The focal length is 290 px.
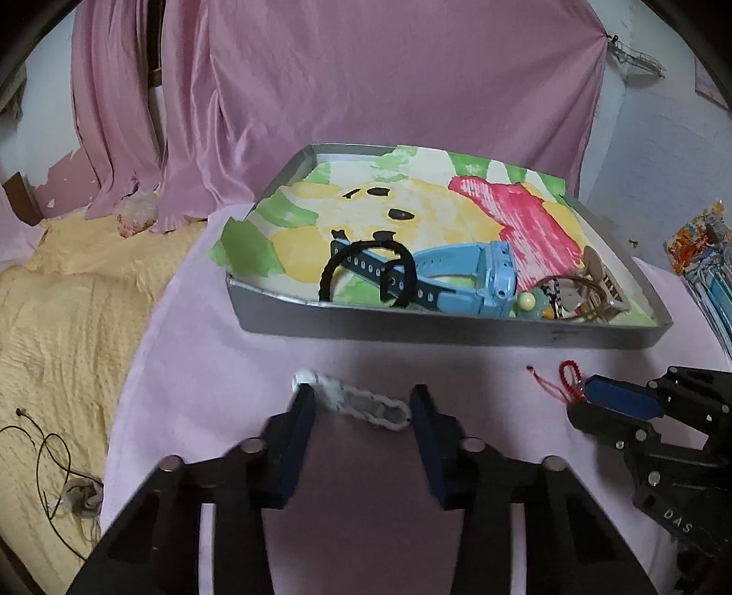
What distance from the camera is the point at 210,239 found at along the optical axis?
0.207 metres

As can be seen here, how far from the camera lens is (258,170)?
27.02 inches

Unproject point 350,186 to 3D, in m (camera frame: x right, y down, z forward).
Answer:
(-0.016, -0.113, 0.273)

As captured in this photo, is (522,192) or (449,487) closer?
(449,487)

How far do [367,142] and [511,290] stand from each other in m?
0.837

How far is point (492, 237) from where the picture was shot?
9.27 inches

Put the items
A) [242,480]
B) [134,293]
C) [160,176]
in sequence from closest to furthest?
1. [242,480]
2. [134,293]
3. [160,176]

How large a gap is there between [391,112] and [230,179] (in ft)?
1.698

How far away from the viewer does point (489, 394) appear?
0.131 metres

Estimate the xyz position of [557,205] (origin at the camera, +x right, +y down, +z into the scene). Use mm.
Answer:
(246, -125, 294)

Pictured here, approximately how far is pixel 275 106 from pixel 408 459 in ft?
2.953

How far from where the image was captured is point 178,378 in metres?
0.121

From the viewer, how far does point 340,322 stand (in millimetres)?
132

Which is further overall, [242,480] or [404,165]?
[404,165]

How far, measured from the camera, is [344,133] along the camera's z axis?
77.7 cm

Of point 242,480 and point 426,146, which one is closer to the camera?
point 242,480

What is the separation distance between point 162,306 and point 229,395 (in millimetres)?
87

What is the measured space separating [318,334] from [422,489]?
3.52 inches

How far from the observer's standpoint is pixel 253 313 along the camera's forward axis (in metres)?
0.133

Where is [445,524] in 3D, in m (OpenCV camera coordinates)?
(0.033, 0.092, 0.086)

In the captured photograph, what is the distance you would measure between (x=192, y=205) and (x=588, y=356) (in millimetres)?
840

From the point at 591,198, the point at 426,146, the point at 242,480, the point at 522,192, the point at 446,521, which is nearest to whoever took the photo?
the point at 242,480

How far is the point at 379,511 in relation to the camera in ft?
0.295
